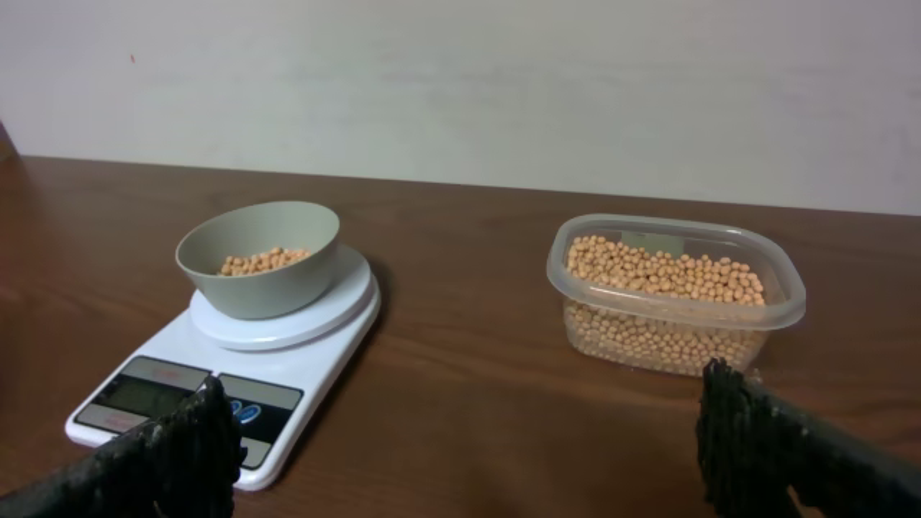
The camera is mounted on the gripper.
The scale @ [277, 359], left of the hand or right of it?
left

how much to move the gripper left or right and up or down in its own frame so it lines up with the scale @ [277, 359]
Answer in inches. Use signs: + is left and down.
(5.0, 5.1)

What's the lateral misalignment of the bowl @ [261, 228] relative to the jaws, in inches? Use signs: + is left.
6.8

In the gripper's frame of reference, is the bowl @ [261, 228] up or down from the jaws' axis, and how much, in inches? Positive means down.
2.9

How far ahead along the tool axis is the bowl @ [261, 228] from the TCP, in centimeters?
30.6

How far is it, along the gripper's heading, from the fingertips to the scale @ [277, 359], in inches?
7.7

